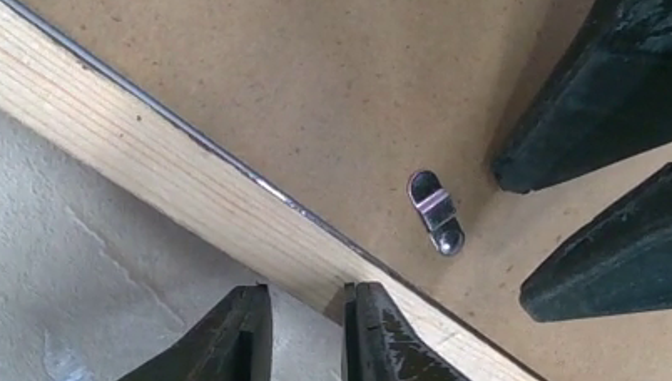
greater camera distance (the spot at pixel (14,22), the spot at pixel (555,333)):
spot at pixel (555,333)
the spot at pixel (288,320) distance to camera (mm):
168
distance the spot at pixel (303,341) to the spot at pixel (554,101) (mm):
80
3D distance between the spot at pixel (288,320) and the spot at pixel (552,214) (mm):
69
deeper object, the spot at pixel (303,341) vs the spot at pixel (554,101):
spot at pixel (303,341)
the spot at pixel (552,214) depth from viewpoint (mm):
177
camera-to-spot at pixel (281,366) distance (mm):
171
